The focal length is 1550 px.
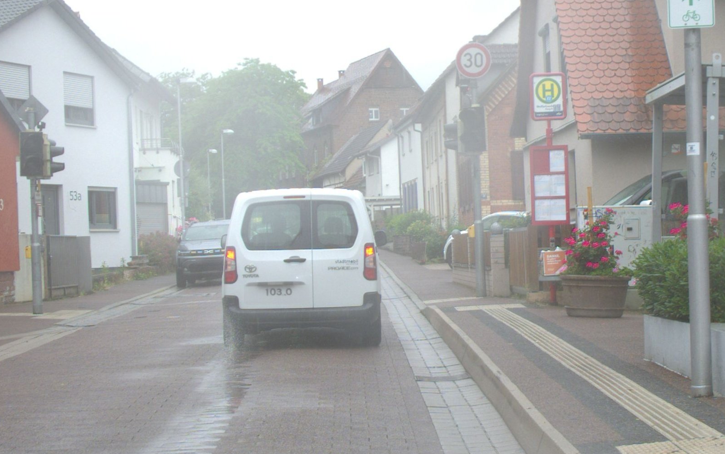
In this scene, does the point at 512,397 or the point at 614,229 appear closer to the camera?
the point at 512,397

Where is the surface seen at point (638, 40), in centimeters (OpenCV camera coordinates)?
(463, -310, 2602)

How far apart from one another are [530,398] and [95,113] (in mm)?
34417

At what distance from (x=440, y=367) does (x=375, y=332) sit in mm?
2142

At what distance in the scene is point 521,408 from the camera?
35.9 ft

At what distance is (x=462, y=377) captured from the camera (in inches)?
572

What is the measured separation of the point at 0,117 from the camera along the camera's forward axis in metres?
29.3

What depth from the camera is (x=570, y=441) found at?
8783 millimetres

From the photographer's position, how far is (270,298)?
16656mm

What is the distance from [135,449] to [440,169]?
2680 inches

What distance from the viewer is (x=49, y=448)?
10.1 metres

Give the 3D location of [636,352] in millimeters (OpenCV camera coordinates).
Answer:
(2382, 1085, 13467)

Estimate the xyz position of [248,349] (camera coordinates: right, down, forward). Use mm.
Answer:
(-1220, 1304, 16660)

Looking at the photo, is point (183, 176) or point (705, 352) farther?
point (183, 176)

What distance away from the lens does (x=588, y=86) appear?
1002 inches

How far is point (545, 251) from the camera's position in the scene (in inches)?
834

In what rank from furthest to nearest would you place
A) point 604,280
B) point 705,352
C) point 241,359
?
point 604,280, point 241,359, point 705,352

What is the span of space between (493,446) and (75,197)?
33.3 meters

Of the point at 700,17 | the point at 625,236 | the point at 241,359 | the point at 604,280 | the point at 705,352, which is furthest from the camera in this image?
the point at 700,17

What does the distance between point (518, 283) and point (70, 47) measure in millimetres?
20791

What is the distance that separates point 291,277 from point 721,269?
6743 mm

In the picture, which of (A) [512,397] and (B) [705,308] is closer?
(B) [705,308]

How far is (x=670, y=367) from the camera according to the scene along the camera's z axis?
39.4 ft
